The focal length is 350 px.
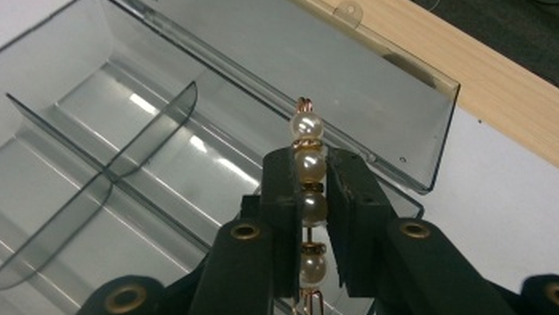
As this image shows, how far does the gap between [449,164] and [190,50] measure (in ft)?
0.517

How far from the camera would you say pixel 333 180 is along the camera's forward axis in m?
0.091

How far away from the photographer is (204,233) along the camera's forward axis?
0.164 metres

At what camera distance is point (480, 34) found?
1.206 metres

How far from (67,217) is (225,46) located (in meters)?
0.107

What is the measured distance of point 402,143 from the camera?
0.564 feet

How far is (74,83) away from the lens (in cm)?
18.5

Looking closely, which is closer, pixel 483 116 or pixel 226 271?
pixel 226 271

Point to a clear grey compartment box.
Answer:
(104, 164)

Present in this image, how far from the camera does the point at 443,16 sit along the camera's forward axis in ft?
3.985

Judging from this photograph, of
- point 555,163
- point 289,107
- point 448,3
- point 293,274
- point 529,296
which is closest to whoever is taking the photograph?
point 529,296

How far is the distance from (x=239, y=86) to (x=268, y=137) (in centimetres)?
3.5

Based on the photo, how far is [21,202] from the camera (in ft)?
0.527

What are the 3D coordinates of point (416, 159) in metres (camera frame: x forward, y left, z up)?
(0.163, -0.065, -0.001)

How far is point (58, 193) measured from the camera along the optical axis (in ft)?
0.540

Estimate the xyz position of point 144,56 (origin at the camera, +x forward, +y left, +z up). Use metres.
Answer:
(0.189, 0.074, 0.055)

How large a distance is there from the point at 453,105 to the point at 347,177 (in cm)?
15.3

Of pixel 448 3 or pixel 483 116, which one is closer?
pixel 483 116
